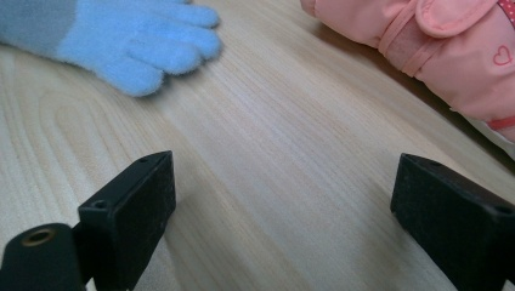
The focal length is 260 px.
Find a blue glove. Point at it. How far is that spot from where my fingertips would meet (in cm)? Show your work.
Where the fingertips would meet: at (277, 165), depth ≈ 11.2 cm
Blue glove: at (130, 41), depth ≈ 13.2 cm
Ahead = object depth - fingertip depth = 13.2 - 11.2 = 2.0 cm
Right of the fingertips ≈ -7.2 cm
Down from the fingertips ≈ -6.1 cm
Straight-line distance = sqrt(ahead^2 + right^2 + down^2) = sqrt(2.0^2 + (-7.2)^2 + (-6.1)^2) = 9.6 cm
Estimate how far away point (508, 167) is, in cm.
10.8
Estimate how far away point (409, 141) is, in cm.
11.4
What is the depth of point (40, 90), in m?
0.132
